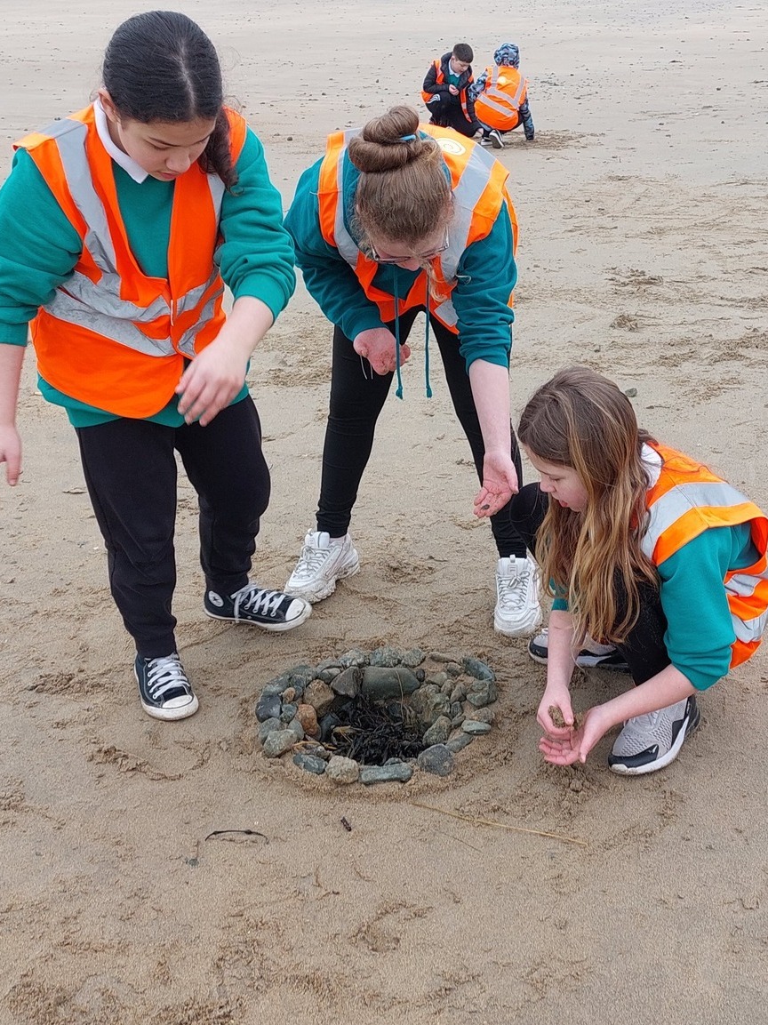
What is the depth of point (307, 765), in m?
2.609
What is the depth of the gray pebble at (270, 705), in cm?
281.2
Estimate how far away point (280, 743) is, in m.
2.676
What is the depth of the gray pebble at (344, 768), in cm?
256.8
